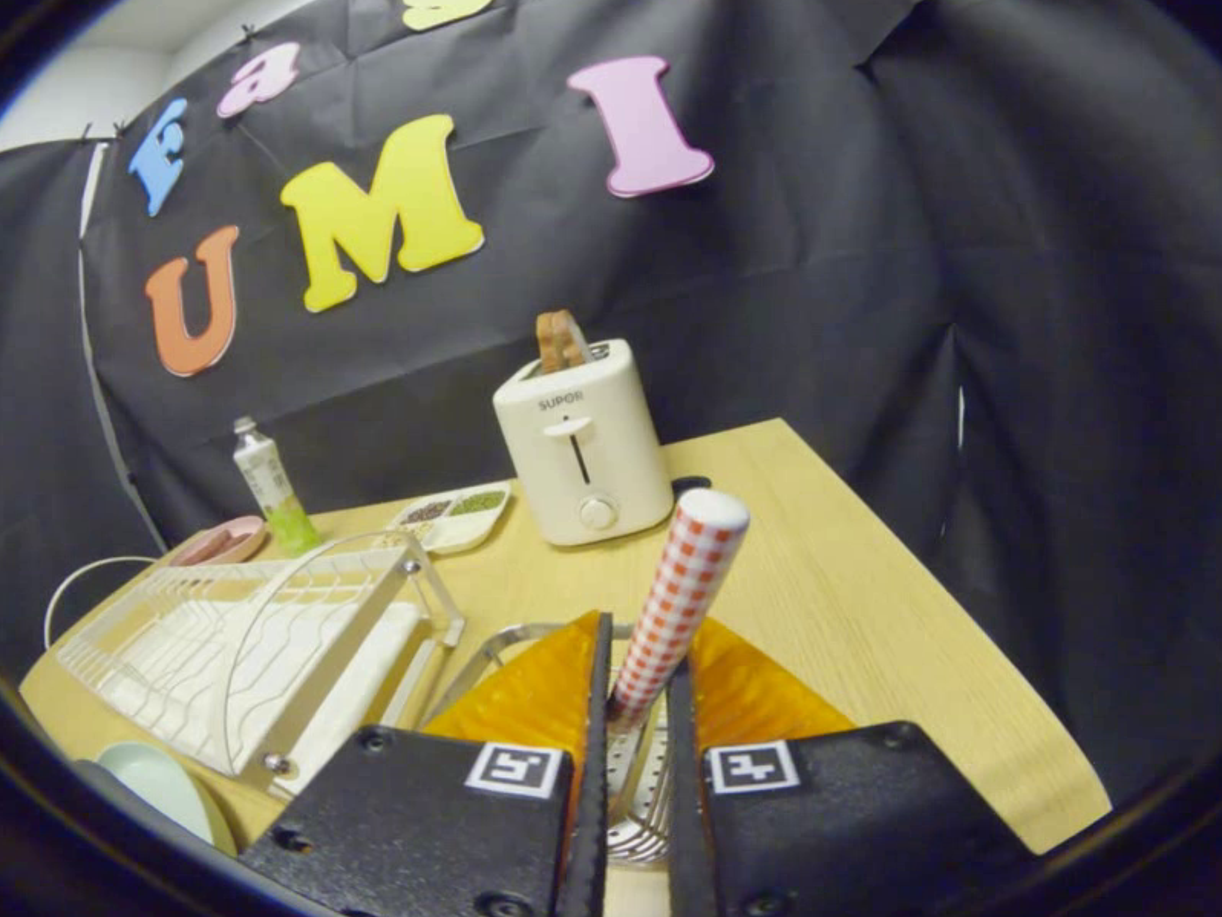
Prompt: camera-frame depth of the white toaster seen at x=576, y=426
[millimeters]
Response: 372 millimeters.

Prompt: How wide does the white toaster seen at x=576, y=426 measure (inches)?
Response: 4.7 inches.

